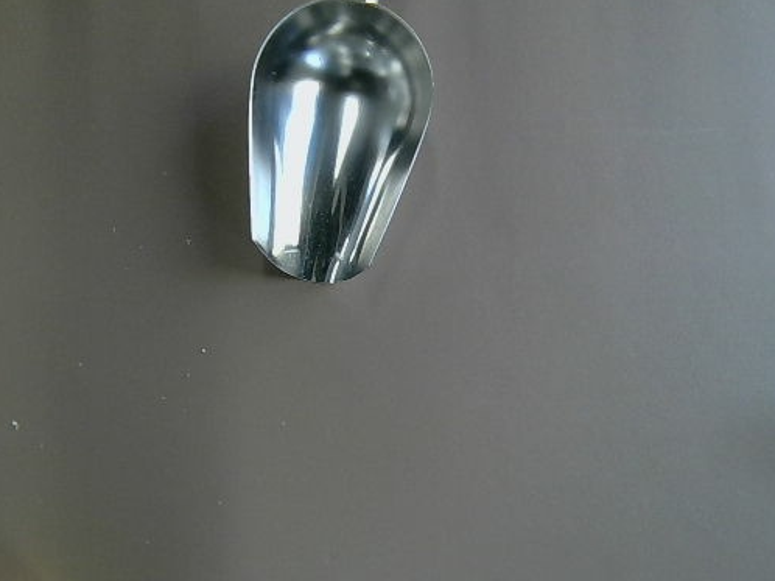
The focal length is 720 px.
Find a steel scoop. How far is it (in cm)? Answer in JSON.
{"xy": [340, 100], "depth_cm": 40.0}
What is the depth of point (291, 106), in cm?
39.4
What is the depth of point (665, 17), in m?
0.43
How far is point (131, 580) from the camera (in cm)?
40.3
